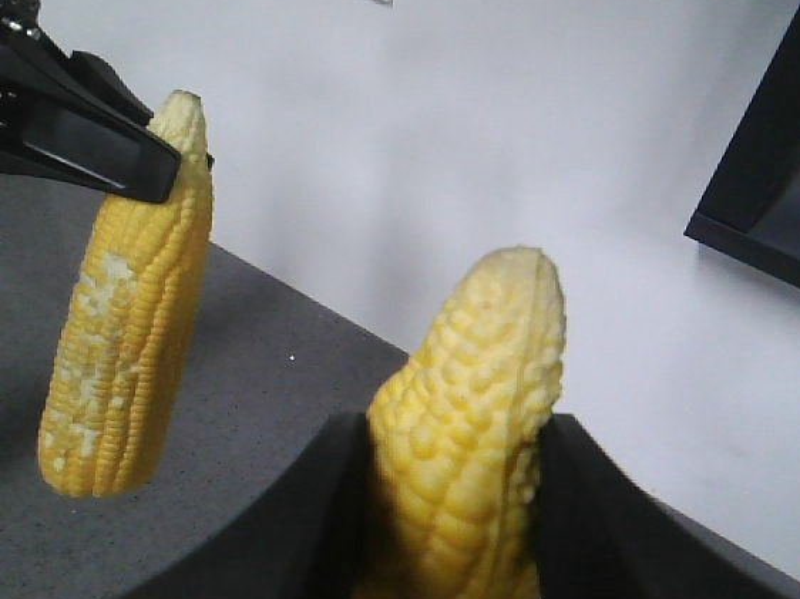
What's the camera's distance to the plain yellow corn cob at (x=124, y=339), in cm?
29.1 centimetres.
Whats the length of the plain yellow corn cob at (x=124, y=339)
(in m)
0.175 metres.
